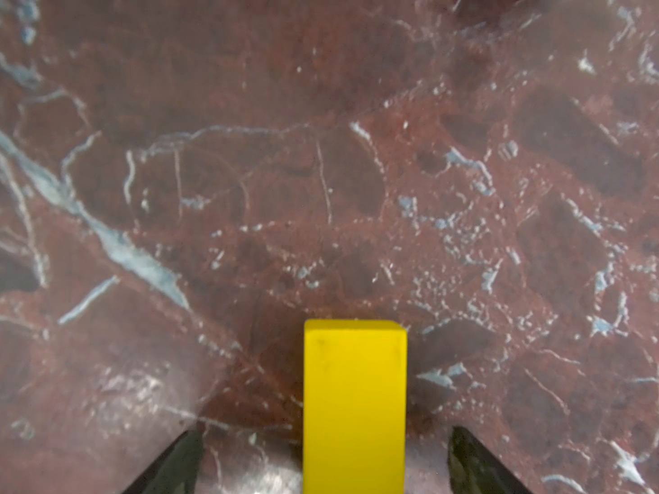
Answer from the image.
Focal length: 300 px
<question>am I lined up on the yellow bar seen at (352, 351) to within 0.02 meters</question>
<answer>no</answer>
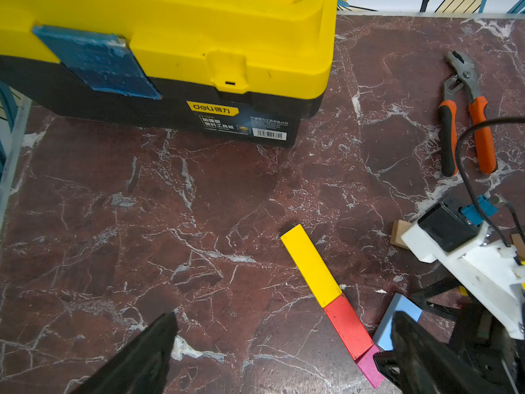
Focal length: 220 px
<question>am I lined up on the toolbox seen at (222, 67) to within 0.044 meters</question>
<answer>no</answer>
